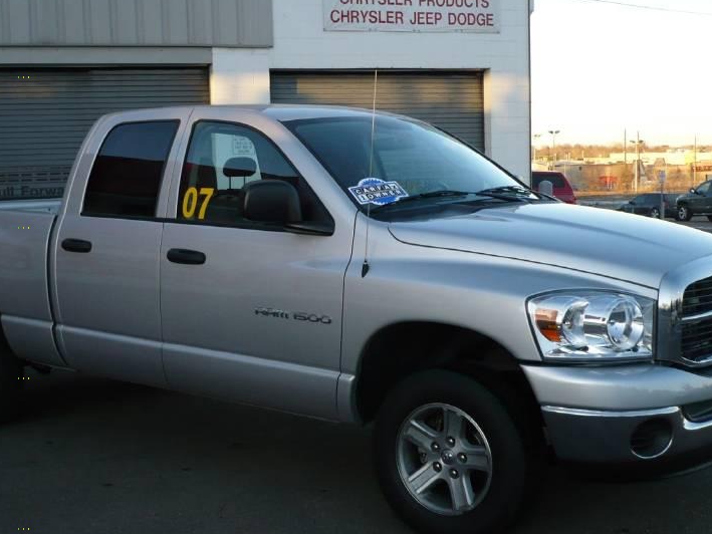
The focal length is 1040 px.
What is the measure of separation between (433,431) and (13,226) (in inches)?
122

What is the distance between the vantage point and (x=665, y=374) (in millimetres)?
4087

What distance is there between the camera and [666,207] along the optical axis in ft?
143

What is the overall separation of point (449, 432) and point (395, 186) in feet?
4.30

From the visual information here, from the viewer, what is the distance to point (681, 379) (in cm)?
411

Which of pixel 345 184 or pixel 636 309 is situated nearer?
pixel 636 309

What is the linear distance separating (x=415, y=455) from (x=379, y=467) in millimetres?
173

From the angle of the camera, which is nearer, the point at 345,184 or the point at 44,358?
the point at 345,184

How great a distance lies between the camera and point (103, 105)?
1349 cm

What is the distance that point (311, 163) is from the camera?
5.00 m

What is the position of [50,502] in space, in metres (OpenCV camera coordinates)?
(-1.51, 1.16, 5.13)

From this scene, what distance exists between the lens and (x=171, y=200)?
217 inches

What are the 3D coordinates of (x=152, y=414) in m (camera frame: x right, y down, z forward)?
(-1.37, 0.99, 7.00)

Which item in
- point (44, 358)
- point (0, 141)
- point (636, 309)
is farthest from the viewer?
point (0, 141)

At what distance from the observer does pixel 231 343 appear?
515 centimetres

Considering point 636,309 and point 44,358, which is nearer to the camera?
point 636,309

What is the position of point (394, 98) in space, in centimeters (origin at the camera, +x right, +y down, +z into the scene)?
(54, -236, 1465)

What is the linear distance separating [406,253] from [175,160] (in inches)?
64.4

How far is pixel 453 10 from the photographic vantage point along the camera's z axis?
14.5 meters

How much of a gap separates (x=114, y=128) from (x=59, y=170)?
7.90 m

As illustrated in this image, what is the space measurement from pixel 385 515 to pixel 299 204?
1.51 meters

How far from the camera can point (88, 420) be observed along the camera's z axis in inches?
270

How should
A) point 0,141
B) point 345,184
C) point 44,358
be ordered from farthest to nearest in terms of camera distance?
1. point 0,141
2. point 44,358
3. point 345,184
